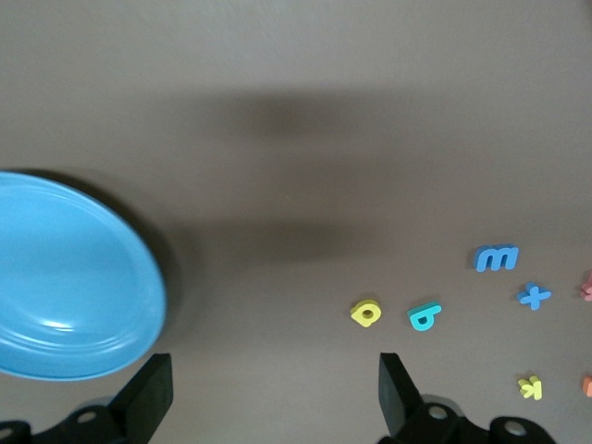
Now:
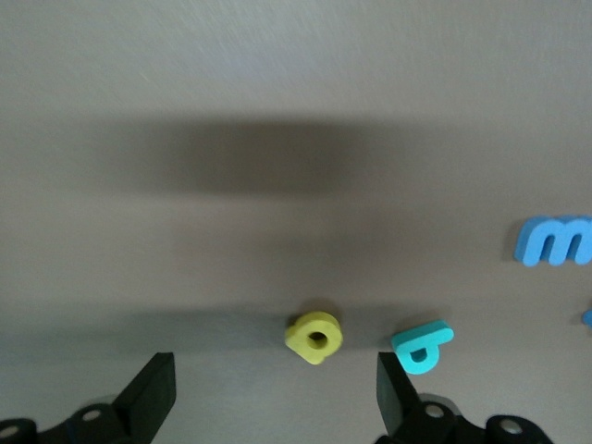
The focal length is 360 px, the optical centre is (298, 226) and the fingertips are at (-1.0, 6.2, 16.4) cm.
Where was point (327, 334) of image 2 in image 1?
[373, 310]
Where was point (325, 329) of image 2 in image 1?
[371, 308]
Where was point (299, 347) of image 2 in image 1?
[358, 318]
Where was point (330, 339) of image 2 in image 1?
[374, 313]
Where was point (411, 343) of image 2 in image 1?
[418, 314]
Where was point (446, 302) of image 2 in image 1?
[436, 291]
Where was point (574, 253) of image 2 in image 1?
[504, 264]
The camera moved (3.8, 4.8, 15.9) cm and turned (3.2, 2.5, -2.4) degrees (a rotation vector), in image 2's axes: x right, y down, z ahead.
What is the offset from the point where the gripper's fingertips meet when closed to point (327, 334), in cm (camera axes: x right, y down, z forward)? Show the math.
In image 1: (373, 310)
Lens distortion: small
With the camera's turn undone = (373, 310) rotated by (-3.2, -2.5, 2.4) degrees = (354, 334)
Parallax in x = 354 - 327 = 27 px
Pixels from centre = 354 - 298 = 56 px
Depth = (focal length · move right - pixels from centre · move ahead) / parallax = (360 · 3.8 - 56 · 15.9) / 27 = (1368 - 890.4) / 27 = 477.6 / 27 = 17.7 cm
Right of the camera = (x - centre x) · depth / focal length = (327 - 298) · 17.7 / 360 = 1.4 cm
Down from the camera = (y - centre y) · depth / focal length = (334 - 226) · 17.7 / 360 = 5.3 cm
Offset = (right, down, depth) - fingertips = (1.4, 5.3, 17.7) - (-1.0, 6.2, 16.4) = (2.4, -0.9, 1.3) cm
Between the fingers? maybe
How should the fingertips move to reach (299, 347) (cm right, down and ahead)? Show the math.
In image 1: (358, 318)
Lens distortion: small
With the camera's turn undone = (358, 318) rotated by (-3.2, -2.5, 2.4) degrees = (338, 341)
Parallax in x = 338 - 299 = 39 px
Pixels from centre = 338 - 298 = 40 px
Depth = (focal length · move right - pixels from centre · move ahead) / parallax = (360 · 3.8 - 40 · 15.9) / 39 = (1368 - 636) / 39 = 732 / 39 = 18.8 cm
Right of the camera = (x - centre x) · depth / focal length = (299 - 298) · 18.8 / 360 = 0.1 cm
Down from the camera = (y - centre y) · depth / focal length = (347 - 226) · 18.8 / 360 = 6.3 cm
Offset = (right, down, depth) - fingertips = (0.1, 6.3, 18.8) - (-1.0, 6.2, 16.4) = (1.1, 0.1, 2.4) cm
Between the fingers? no
